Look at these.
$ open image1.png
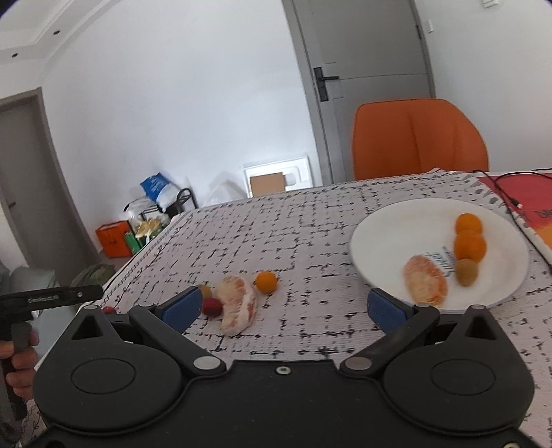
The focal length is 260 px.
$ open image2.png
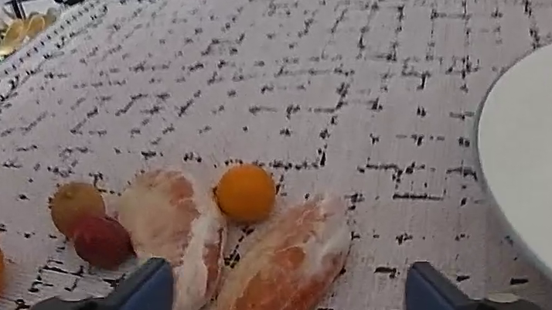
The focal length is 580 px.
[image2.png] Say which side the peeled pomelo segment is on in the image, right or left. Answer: left
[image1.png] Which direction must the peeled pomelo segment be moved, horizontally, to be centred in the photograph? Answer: left
